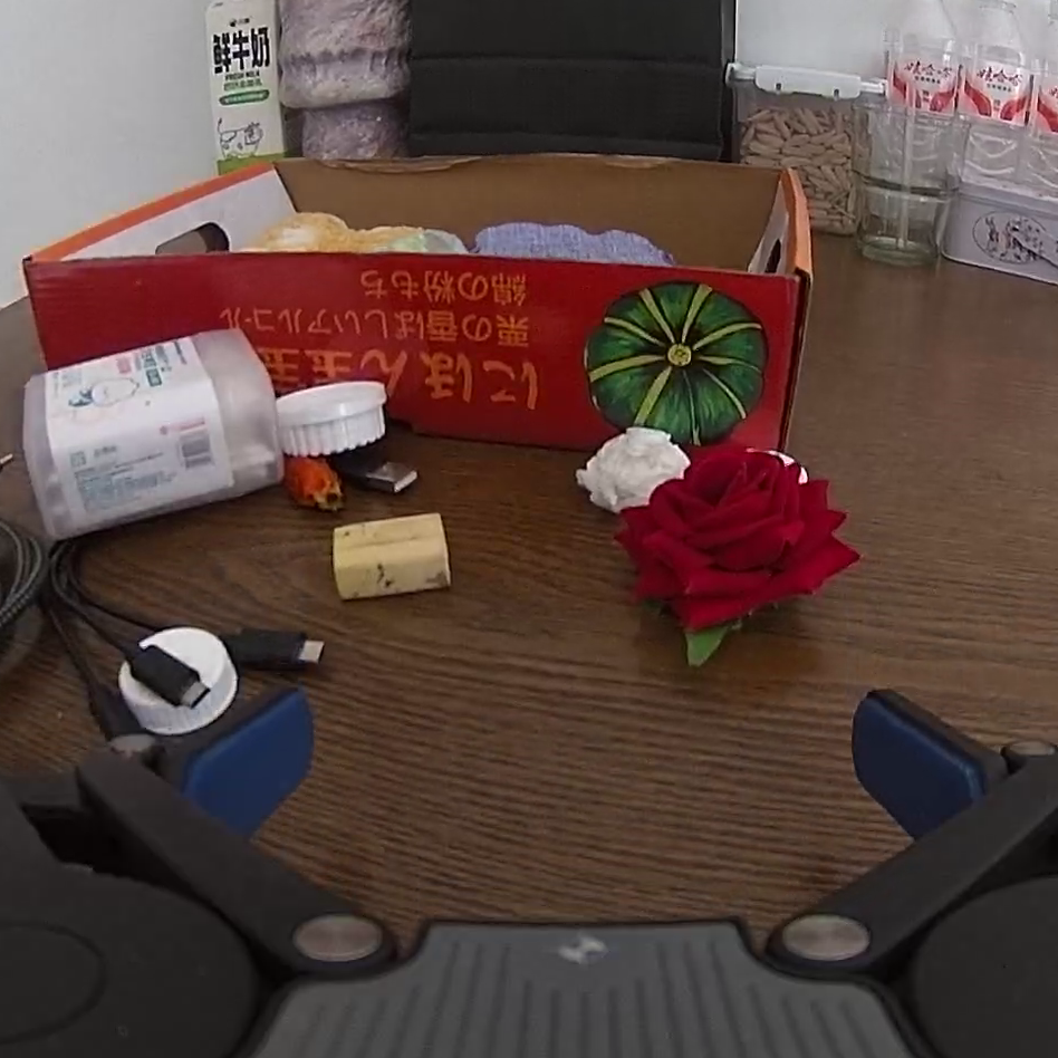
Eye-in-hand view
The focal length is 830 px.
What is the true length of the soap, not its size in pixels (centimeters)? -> 3.1 cm
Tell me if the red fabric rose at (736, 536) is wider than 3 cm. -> yes
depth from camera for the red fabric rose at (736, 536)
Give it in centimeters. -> 20.1 cm
